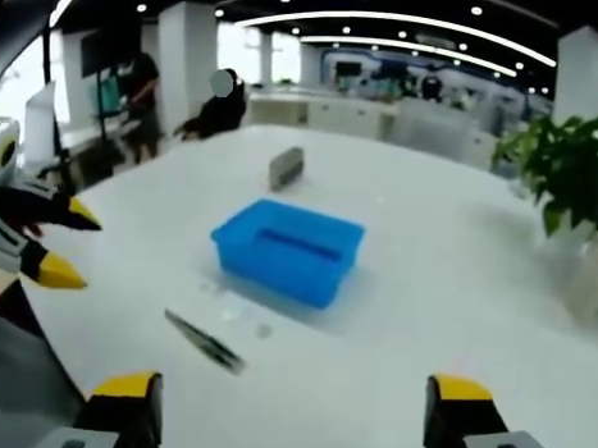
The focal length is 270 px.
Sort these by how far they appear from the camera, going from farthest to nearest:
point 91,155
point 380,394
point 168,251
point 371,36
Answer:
point 371,36 → point 91,155 → point 168,251 → point 380,394

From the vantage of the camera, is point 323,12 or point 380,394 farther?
point 323,12

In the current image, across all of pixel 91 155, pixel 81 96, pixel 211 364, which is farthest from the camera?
pixel 81 96

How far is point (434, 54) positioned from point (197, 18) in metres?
4.483

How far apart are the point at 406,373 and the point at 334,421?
0.090m

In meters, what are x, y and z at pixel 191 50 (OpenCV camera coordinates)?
(-1.446, -2.425, 2.958)

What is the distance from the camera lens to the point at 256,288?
326mm

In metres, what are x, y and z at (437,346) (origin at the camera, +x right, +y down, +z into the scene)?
(0.156, 0.134, 0.252)

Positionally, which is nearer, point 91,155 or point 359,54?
point 91,155

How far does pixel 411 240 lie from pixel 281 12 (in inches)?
206.88

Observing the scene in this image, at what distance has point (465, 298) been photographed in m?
0.314

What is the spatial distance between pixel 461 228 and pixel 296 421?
47.3cm

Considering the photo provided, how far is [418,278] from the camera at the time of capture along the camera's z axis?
352 mm

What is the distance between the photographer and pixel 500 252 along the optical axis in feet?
1.355

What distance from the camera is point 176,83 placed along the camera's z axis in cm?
317.2

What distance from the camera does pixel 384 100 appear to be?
477.2 cm

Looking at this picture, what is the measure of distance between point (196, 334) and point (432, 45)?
20.032 feet

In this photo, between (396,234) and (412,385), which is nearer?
(412,385)

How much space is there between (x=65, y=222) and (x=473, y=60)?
20.177 feet

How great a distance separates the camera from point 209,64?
336.8cm

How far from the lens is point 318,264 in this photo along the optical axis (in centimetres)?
37.0

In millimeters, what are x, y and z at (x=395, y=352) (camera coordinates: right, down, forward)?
(102, 133, 248)

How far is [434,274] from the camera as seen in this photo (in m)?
0.359
